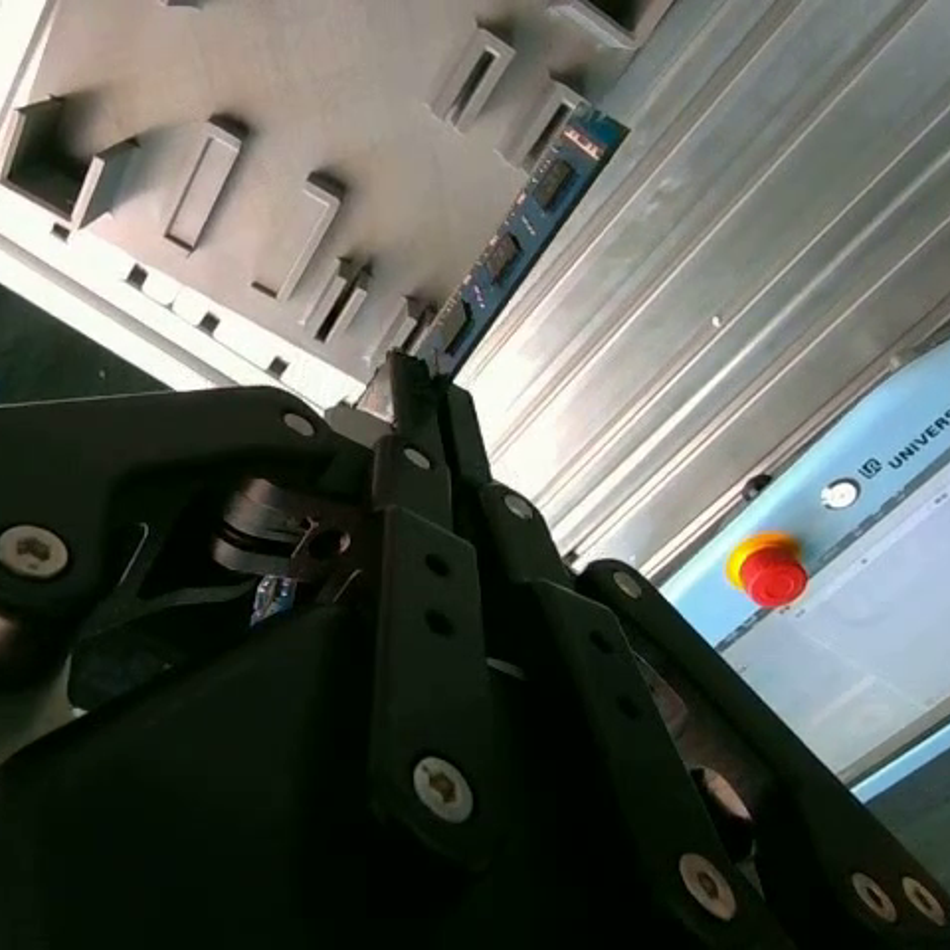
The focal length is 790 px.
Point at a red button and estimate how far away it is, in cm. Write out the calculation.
Position in the image: (772, 578)
Edge pixels: (754, 553), (790, 600)
Size in pixels = sqrt((790 - 754)^2 + (600 - 553)^2) = 59 px
Real size: about 2.8 cm
Depth = focal length * real size / size in pixels = 790 * 2.8 / 59 = 37.5 cm
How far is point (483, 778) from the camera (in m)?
0.072
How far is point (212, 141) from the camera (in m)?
0.326
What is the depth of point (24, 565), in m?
0.074
